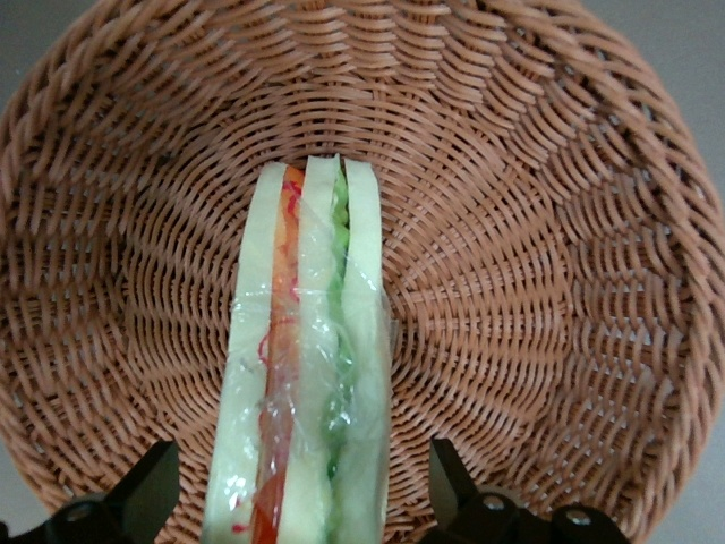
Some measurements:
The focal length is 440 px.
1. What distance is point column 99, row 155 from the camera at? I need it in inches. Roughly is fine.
7 in
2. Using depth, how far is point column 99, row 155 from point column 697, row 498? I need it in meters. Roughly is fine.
0.33 m
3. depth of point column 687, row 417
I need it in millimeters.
156 mm
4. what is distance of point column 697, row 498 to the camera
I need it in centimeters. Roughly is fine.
23 cm
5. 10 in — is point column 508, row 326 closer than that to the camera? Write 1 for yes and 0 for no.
1
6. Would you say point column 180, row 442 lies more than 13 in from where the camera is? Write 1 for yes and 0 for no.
0
